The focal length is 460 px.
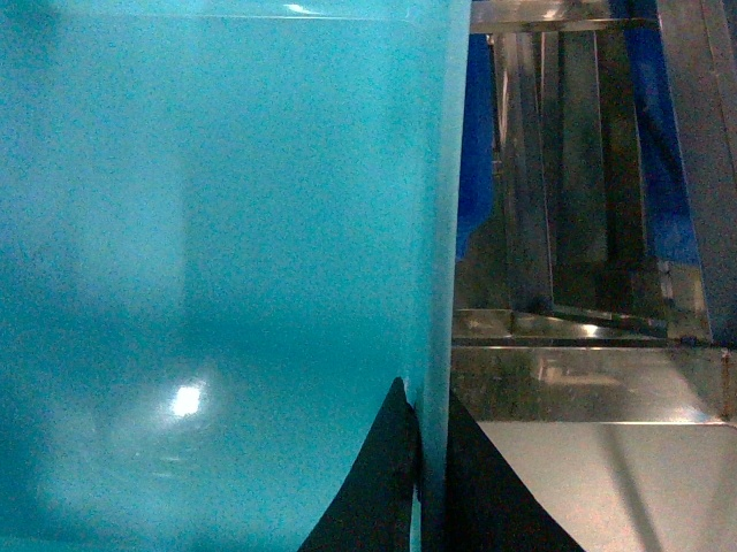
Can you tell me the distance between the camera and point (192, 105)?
183 millimetres

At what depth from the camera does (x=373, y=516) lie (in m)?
0.064

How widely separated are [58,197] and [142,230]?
0.036m

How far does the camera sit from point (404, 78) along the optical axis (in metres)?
0.166

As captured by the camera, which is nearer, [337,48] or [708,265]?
[337,48]

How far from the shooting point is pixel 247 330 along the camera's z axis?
0.588 ft

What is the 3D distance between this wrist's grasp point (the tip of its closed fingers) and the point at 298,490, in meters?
0.096

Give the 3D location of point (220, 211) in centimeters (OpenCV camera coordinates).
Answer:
(-6.1, -3.0, 18.2)

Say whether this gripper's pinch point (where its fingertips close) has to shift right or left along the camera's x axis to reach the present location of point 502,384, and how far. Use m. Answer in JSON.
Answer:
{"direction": "right", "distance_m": 0.047}

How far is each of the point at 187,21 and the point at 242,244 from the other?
0.295 feet

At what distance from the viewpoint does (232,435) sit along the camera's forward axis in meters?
0.175

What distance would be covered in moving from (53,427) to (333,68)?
178 mm

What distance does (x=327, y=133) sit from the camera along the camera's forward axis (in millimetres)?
179

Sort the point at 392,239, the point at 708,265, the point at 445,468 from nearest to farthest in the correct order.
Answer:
1. the point at 445,468
2. the point at 392,239
3. the point at 708,265

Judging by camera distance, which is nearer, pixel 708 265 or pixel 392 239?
pixel 392 239

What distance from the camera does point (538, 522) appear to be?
0.064 m

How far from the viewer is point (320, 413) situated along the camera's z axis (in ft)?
0.564

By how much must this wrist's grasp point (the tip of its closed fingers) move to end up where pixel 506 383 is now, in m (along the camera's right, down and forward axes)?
(0.049, 0.021, 0.105)

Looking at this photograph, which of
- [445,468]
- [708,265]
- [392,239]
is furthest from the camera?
[708,265]

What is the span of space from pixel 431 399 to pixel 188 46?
17.3cm

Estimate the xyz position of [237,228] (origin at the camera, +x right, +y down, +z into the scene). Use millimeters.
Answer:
(-54, -23, 181)

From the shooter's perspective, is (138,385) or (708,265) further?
(708,265)

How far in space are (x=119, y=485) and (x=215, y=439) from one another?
0.149ft

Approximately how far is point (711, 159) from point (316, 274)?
20.4cm

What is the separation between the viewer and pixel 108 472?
0.182 m

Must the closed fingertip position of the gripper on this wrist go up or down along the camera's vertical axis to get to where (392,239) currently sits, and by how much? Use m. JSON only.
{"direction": "up", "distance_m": 0.040}

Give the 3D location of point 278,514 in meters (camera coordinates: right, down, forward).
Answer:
(-0.037, 0.086, 0.174)
